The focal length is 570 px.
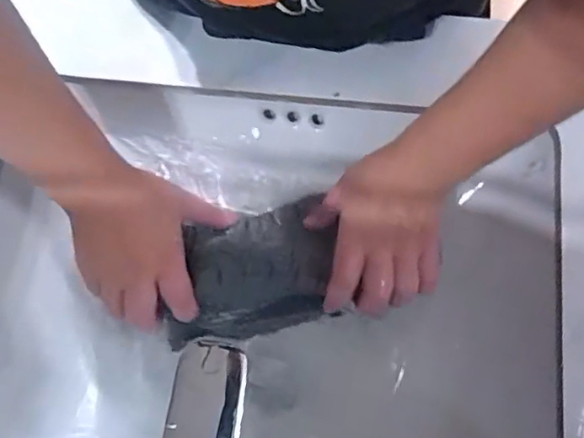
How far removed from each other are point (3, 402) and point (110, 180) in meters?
0.196

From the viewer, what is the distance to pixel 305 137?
516 mm

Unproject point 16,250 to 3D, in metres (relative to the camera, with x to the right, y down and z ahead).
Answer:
(-0.226, 0.027, 0.483)

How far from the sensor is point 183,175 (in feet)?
1.757

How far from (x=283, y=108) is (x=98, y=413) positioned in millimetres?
310

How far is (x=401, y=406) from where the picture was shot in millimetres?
479

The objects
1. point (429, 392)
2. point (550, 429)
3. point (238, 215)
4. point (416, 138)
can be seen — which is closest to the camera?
point (550, 429)

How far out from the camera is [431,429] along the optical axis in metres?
0.450

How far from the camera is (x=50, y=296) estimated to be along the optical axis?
1.627 ft

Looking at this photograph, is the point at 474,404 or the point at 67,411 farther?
the point at 67,411

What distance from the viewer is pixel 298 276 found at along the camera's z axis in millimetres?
465

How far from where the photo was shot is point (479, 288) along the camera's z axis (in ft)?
1.544

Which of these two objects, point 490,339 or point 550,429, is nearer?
point 550,429

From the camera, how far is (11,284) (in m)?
0.478

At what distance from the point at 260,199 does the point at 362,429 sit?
23.1 centimetres

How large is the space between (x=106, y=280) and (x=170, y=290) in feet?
0.182

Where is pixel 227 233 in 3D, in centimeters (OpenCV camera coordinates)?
(-5.9, 1.5, 52.8)

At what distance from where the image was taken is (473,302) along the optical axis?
1.546 feet

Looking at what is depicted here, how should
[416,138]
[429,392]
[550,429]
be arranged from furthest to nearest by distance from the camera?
[429,392], [416,138], [550,429]

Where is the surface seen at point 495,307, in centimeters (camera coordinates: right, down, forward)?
(16.8, 7.3, 45.2)

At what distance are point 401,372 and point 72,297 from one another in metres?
0.299

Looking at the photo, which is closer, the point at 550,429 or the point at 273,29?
the point at 550,429
